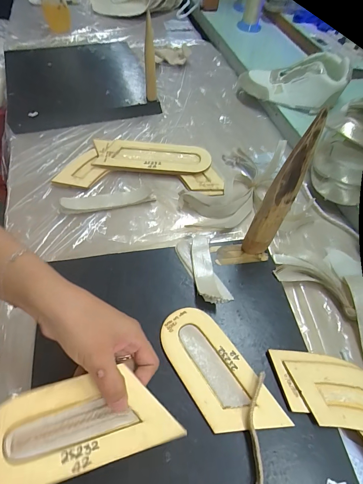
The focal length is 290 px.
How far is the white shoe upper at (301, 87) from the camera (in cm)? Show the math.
Edges: (237, 89), (349, 59)
Actual size ≈ 25.1 cm
Size in pixels = √((349 − 237)² + (89 − 59)²) = 116 px
Distance = focal length × actual size / size in pixels = 290 × 25.1 / 116 = 62.8 cm
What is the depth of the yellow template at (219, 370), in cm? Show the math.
Edges: (171, 313), (259, 430)
Actual size ≈ 15.9 cm
Size in pixels = √((259 − 171)² + (430 − 313)²) = 146 px
Distance = focal length × actual size / size in pixels = 290 × 15.9 / 146 = 31.6 cm
